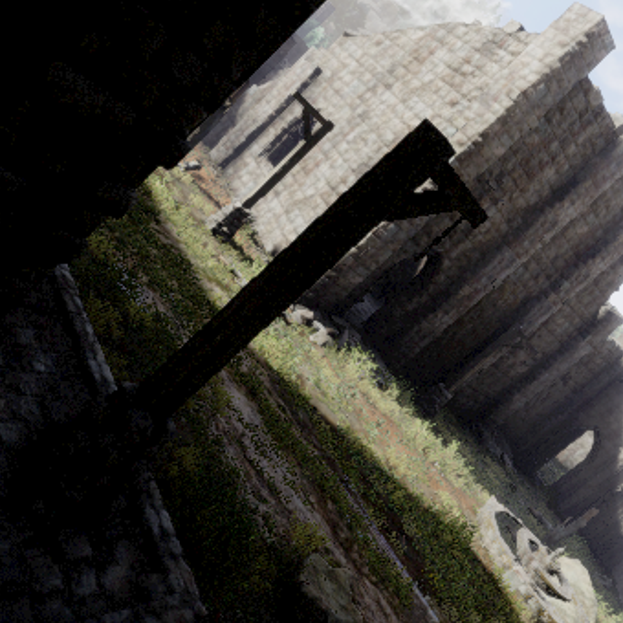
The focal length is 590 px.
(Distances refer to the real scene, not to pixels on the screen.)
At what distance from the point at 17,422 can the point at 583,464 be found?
3170cm

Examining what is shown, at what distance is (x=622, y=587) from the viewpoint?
28481 millimetres

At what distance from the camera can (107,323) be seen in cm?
1008

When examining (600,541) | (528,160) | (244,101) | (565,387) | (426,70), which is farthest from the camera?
(600,541)

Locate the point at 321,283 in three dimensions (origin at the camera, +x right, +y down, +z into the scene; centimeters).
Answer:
(38, -95, 1828)

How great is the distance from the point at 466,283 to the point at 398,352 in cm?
368

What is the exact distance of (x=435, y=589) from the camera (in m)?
11.9

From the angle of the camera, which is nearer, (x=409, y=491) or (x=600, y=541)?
(x=409, y=491)

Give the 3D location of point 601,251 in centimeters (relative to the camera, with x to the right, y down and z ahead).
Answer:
(1167, -242, 2234)

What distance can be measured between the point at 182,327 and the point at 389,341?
11555mm

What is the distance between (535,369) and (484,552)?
1414 cm

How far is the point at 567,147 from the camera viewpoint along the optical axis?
1844 centimetres

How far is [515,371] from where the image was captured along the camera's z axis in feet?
88.4

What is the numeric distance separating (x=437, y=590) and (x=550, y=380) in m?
18.6

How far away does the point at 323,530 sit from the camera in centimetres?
981

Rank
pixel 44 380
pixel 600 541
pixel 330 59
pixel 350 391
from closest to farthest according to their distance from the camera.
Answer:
pixel 44 380 → pixel 350 391 → pixel 330 59 → pixel 600 541

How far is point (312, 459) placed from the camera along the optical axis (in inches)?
462

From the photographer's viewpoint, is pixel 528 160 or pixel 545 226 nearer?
pixel 528 160

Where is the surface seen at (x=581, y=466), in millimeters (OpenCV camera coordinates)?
(14776, 8325, 31442)

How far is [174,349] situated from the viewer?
1089 centimetres

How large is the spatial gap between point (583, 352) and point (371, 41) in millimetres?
17398

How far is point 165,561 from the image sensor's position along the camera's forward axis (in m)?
6.23
